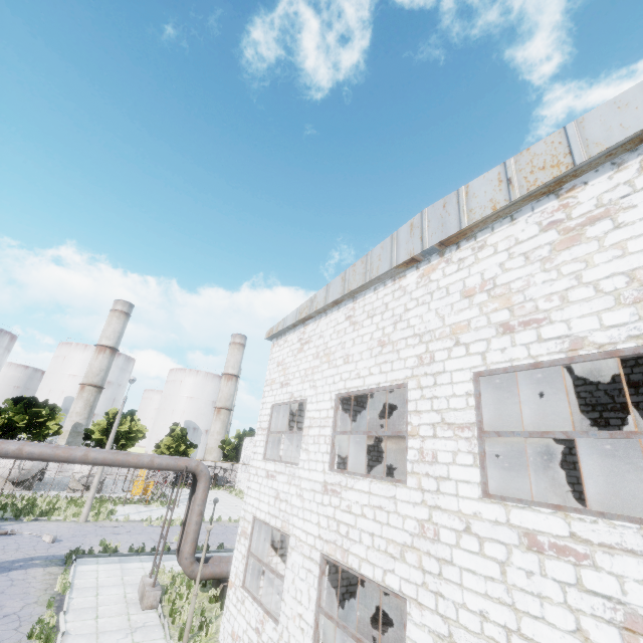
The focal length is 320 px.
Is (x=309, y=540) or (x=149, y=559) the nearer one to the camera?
(x=309, y=540)

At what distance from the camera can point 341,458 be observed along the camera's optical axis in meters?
15.3

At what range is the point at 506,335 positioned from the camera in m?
5.78

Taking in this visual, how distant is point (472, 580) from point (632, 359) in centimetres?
1102

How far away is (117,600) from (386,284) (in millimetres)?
16194

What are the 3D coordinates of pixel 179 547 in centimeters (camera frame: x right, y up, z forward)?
(-637, -1011, 1441)

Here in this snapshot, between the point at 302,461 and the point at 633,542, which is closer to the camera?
the point at 633,542

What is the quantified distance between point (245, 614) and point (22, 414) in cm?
4962

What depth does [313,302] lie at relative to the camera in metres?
12.1

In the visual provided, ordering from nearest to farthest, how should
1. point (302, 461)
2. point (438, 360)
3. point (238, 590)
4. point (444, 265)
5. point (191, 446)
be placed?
point (438, 360) → point (444, 265) → point (302, 461) → point (238, 590) → point (191, 446)

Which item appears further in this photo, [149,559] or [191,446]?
[191,446]

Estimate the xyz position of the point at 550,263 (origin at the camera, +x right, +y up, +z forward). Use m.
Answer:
(3.93, 0.99, 5.52)

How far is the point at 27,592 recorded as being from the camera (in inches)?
498

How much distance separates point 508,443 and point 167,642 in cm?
1450

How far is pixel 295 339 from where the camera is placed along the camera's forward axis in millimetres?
13164

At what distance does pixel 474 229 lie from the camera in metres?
7.01

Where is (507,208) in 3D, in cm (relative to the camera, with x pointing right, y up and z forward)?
(369, 224, 636)

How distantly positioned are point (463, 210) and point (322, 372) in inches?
248

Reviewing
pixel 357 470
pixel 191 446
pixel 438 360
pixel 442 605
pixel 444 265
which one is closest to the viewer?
pixel 442 605

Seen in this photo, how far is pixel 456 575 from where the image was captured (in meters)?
5.26

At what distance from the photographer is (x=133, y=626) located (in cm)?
1122

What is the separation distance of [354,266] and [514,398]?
9.92m

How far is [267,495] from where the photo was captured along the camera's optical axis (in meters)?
11.2
